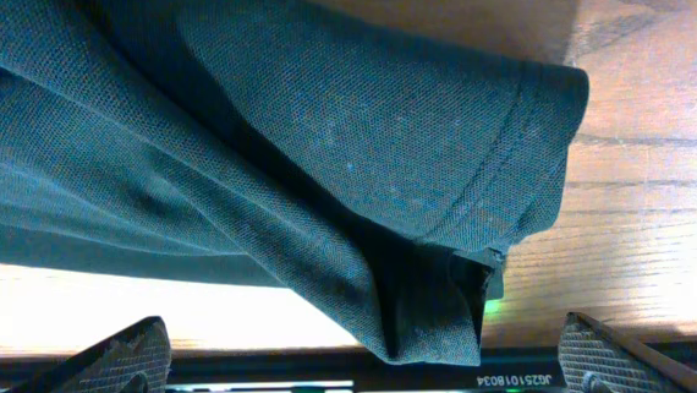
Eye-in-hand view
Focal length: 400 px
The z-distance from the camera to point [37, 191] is 16.0 cm.
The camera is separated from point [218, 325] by 25.4 cm.
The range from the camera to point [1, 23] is 10.2 cm.
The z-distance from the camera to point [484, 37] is 13.4 cm.
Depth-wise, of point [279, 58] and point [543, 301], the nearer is point [279, 58].
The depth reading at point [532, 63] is 11.4 cm.
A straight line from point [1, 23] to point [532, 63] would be 14.1 cm long.
